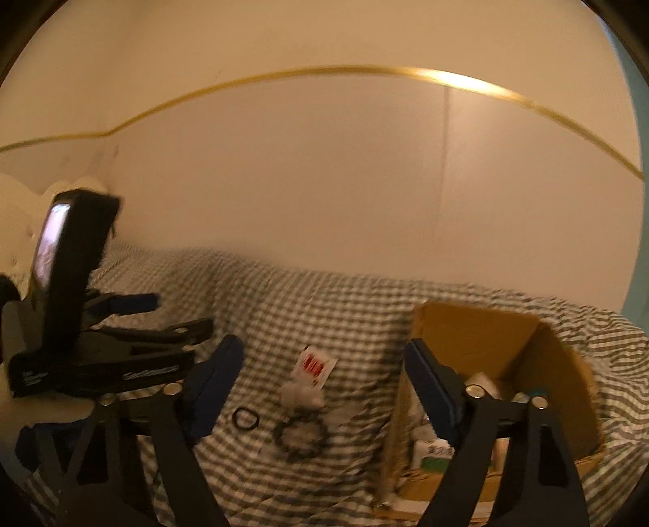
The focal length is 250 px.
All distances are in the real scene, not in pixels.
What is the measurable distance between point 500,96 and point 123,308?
0.70 m

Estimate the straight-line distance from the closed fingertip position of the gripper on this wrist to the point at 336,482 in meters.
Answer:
0.21

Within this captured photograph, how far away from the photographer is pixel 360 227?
0.51 meters

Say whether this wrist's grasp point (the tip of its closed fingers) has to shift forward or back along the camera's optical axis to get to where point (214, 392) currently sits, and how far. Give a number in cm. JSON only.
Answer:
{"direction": "back", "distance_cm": 5.0}

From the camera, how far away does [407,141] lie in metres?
0.43

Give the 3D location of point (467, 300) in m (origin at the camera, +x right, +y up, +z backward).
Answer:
(0.266, -0.055, -0.415)

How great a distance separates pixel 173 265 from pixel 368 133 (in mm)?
522

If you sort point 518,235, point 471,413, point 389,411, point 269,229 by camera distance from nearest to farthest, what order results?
point 471,413
point 389,411
point 518,235
point 269,229

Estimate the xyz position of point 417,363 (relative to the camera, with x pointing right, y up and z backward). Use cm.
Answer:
(3.9, -3.9, -9.7)

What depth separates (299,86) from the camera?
0.45 m

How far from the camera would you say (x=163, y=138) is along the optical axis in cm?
58.4

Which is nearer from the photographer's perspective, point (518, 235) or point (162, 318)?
point (162, 318)

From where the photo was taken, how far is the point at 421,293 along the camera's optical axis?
0.44 m

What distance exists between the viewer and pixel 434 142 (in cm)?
41.6

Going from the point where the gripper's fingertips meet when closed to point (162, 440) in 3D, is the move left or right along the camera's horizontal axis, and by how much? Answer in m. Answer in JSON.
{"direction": "left", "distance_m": 0.046}

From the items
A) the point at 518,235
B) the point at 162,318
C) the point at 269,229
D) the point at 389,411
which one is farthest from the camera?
the point at 269,229

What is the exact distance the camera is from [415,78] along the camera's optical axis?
1.239 feet

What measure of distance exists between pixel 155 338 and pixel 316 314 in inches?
13.50

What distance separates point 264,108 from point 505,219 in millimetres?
587

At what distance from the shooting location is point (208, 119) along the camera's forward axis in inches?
20.80

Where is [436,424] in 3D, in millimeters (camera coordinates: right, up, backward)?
(42, -58, -75)

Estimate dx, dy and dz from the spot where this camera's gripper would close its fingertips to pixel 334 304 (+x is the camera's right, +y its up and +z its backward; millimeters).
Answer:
(17, -24, -329)

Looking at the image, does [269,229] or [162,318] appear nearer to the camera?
[162,318]

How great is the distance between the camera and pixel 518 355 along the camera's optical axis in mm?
309

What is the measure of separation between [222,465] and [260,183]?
1.807 ft

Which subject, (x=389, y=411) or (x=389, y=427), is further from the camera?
(x=389, y=411)

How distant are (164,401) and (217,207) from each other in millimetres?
620
